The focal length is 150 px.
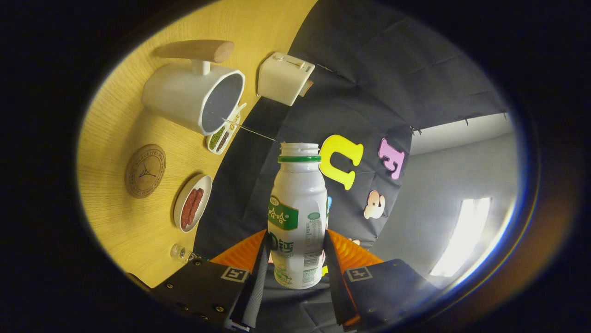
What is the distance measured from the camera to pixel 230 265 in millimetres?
76

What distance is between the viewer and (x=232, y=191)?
0.74 metres

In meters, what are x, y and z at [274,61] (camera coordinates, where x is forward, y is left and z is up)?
(0.383, 0.086, 0.441)

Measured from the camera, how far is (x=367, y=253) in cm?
9.0

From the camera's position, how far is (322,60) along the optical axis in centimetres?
79.2

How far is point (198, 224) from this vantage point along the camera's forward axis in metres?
0.67

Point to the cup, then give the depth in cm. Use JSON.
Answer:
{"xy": [196, 97], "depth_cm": 8.3}

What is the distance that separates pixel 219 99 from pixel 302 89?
51.5 cm

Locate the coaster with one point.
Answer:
(145, 170)

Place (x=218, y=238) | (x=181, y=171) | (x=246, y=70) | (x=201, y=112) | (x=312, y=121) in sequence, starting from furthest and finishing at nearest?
(x=312, y=121) → (x=218, y=238) → (x=246, y=70) → (x=181, y=171) → (x=201, y=112)

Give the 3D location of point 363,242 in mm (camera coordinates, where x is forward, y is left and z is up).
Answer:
(1110, -558, -710)

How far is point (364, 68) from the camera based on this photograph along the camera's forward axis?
76.0 centimetres

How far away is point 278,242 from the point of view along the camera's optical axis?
11.5cm

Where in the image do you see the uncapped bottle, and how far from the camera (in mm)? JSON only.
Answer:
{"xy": [297, 217], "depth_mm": 108}

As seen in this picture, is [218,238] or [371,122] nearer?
[218,238]

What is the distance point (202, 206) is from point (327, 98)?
101.5 cm

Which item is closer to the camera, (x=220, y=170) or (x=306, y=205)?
(x=306, y=205)

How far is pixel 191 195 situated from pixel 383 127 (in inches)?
54.61

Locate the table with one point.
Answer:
(134, 231)

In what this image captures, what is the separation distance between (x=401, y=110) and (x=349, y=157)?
2.560 feet

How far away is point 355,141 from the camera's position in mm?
1016
